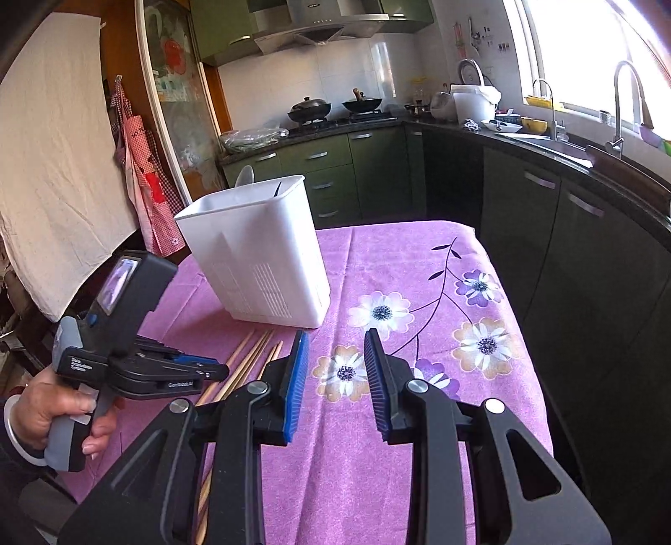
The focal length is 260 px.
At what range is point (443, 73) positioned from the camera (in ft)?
4.51

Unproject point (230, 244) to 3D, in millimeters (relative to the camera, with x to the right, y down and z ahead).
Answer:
(-99, -31, 234)

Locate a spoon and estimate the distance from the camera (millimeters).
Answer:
[244, 175], 255 millimeters

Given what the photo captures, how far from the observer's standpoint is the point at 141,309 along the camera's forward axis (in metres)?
0.14

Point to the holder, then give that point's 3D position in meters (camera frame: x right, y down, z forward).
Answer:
(260, 260), at (-0.068, -0.015, 0.237)

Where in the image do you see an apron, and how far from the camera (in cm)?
(146,180), 94.6 cm

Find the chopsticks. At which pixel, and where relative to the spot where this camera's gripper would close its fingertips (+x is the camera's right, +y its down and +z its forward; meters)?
(248, 360), offset (-0.097, 0.057, 0.139)

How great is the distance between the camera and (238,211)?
20.4 centimetres

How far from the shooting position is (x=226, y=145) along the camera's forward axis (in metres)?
1.52

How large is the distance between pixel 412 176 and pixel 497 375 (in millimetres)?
1718

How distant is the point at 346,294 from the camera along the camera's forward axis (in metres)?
0.33

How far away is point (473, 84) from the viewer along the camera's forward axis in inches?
41.29

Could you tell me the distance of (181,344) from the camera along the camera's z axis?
12.16 inches

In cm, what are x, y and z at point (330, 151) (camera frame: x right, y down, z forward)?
(-1.7, -83.5, 158.0)

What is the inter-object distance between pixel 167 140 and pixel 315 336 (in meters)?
1.21

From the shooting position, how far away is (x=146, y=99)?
30.12 inches

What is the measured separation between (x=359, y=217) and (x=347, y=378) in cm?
177.4

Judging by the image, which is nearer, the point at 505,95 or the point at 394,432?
the point at 394,432

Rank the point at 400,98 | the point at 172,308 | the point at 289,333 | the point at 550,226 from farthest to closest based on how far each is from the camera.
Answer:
the point at 400,98 → the point at 550,226 → the point at 172,308 → the point at 289,333

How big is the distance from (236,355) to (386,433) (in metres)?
0.25
